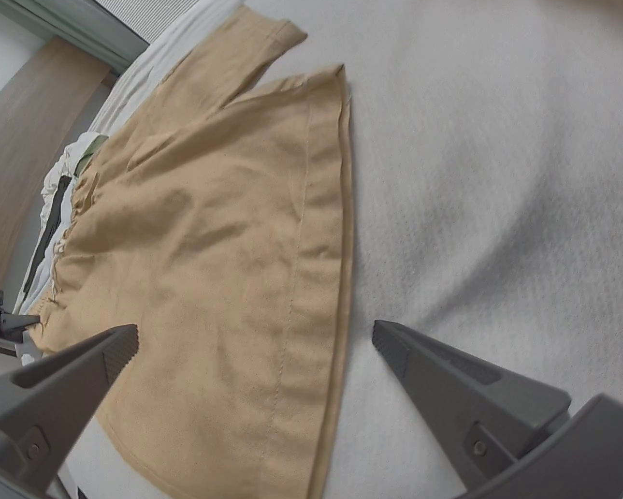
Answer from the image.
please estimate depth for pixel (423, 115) 9.6 centimeters
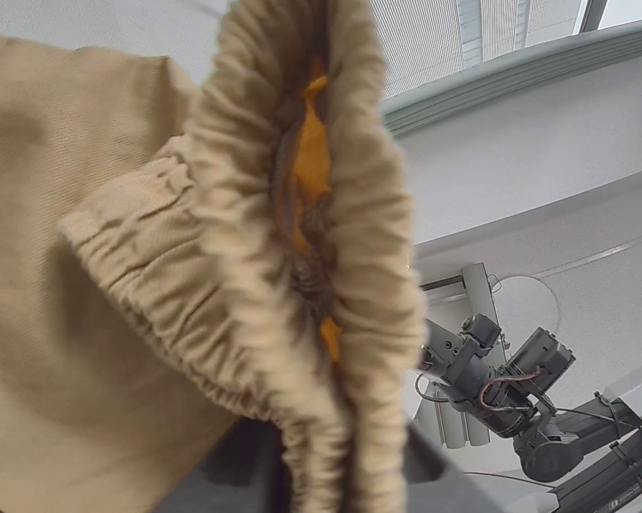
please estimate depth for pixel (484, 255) 212.2 centimeters
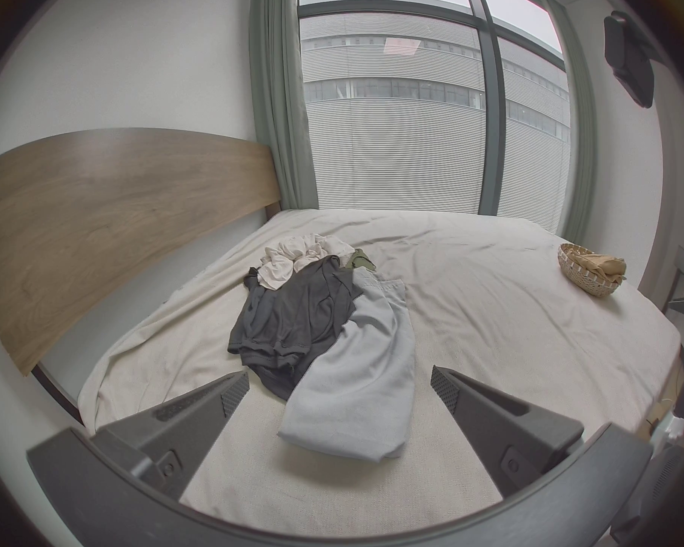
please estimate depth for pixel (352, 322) 31.7 centimeters
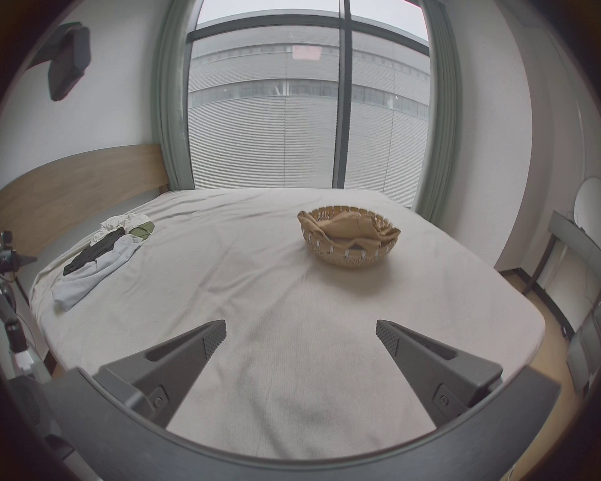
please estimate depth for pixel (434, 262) 41.2 centimeters
